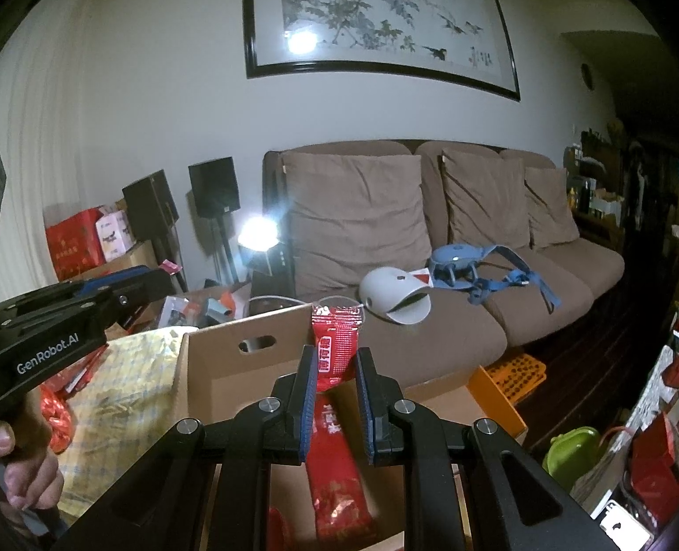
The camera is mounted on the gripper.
[INFO] depth reading for point (314, 146): 102.1cm
[INFO] point (181, 131) depth from viewpoint: 93.5cm
[INFO] point (450, 124) distance to camera: 123.1cm
[INFO] measured depth of point (389, 129): 117.5cm
[INFO] measured depth of point (537, 223): 114.5cm
[INFO] point (155, 170) distance to camera: 96.2cm
[INFO] measured depth of point (246, 438): 6.1cm
[INFO] line length point (181, 131) to point (314, 146): 61.7cm
